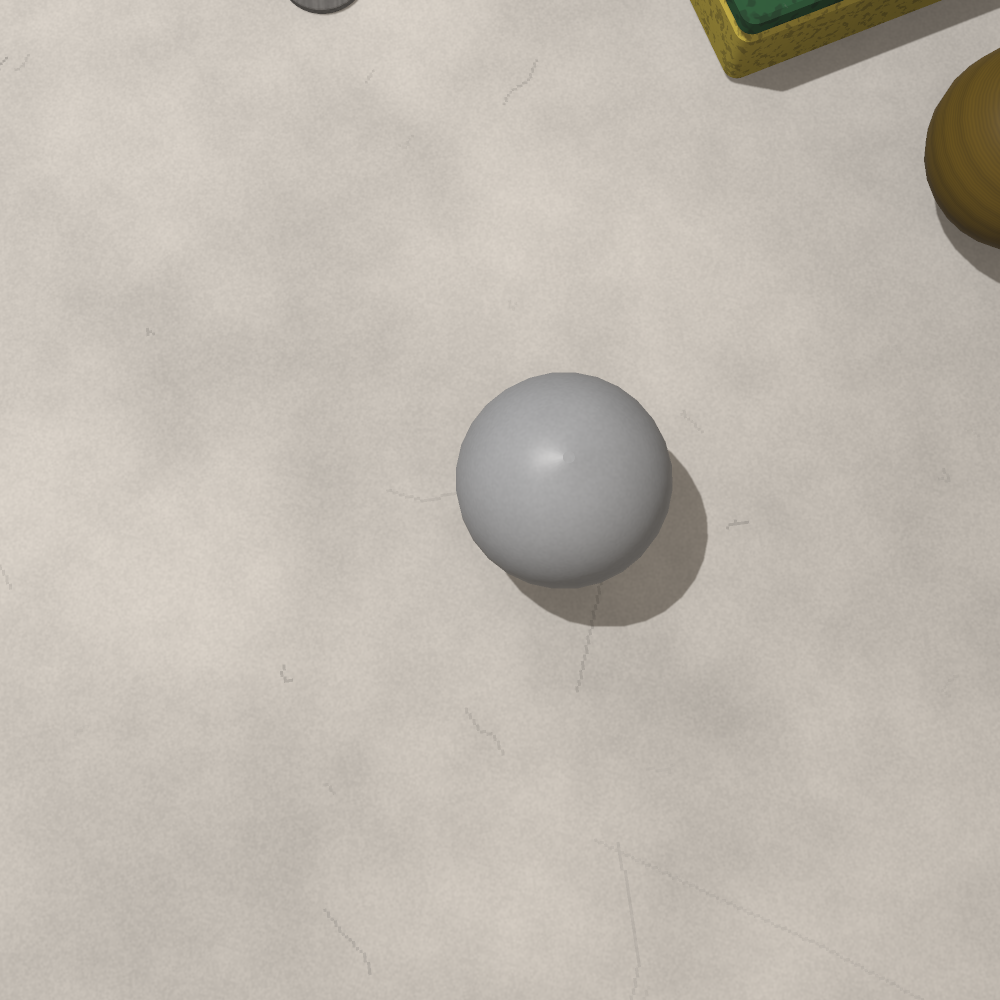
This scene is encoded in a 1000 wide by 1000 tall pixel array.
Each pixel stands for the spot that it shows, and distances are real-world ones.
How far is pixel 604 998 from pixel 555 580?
86mm

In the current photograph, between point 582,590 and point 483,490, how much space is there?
0.043 m

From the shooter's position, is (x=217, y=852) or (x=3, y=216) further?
(x=3, y=216)

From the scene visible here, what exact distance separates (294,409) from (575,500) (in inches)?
3.03

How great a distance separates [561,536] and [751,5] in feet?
0.401

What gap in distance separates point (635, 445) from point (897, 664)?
3.12 inches

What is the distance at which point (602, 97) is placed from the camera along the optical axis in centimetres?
29.6

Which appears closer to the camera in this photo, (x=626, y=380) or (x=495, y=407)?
(x=495, y=407)

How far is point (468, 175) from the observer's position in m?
0.292

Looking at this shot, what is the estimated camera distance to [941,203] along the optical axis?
0.273 meters

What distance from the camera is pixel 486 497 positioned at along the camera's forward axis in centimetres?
24.3

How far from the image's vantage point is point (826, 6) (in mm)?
277

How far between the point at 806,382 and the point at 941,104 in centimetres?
6.3

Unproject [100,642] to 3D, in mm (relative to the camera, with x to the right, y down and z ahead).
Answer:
(-84, 30, 273)

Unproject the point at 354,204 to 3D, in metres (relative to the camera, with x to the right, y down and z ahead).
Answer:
(-0.033, -0.066, 0.291)

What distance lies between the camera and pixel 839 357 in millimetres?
284

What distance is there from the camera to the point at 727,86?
29.6 cm

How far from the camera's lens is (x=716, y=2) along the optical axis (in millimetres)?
283

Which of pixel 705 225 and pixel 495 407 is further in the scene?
pixel 705 225

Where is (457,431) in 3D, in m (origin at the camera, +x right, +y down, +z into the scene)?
(-0.009, -0.015, 0.282)

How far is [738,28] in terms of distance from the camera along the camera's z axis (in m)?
0.279
